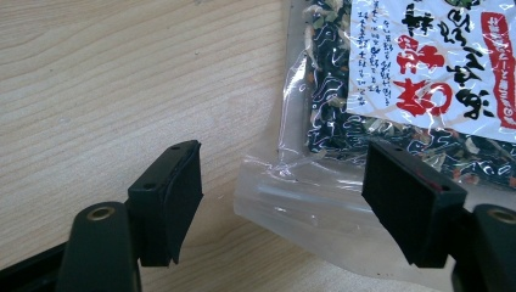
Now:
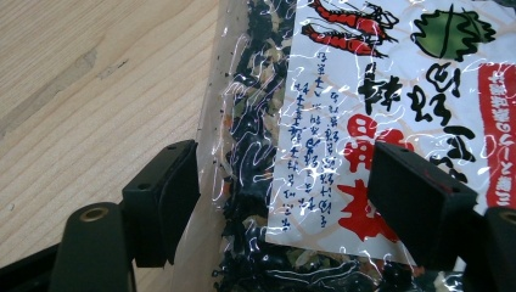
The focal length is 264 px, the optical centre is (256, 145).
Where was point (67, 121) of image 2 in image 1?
[248, 10]
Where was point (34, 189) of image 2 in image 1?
[215, 47]
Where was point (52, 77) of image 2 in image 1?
out of view
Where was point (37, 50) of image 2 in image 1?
out of view
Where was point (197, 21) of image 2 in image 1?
out of view
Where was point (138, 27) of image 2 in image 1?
out of view
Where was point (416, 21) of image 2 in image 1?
out of view
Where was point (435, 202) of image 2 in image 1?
on the gripper
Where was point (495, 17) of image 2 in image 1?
out of view
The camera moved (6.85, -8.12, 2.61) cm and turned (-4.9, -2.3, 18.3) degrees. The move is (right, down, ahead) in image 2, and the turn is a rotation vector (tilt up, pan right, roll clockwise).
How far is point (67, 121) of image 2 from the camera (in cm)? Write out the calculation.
Match in image 1: (248, 10)
Lens distortion: small
Corrected for the turn = (248, 10) rotated by (4.9, 2.3, -18.3) degrees = (211, -11)
Disparity in x = 211 - 67 = 144 px
Pixels from centre = 211 - 256 = -45 px
Depth = (focal length * move right - pixels from centre * move ahead) / disparity = (264 * 6.85 - (-45) * 2.61) / 144 = (1808.4 - (-117.45)) / 144 = 1925.85 / 144 = 13.4 cm
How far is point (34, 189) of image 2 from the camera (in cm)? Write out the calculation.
Match in image 1: (215, 47)
Lens distortion: small
Corrected for the turn = (215, 47) rotated by (4.9, 2.3, -18.3) degrees = (191, 39)
Disparity in x = 191 - 34 = 157 px
Pixels from centre = 191 - 256 = -65 px
Depth = (focal length * move right - pixels from centre * move ahead) / disparity = (264 * 6.85 - (-65) * 2.61) / 157 = (1808.4 - (-169.65)) / 157 = 1978.05 / 157 = 12.6 cm
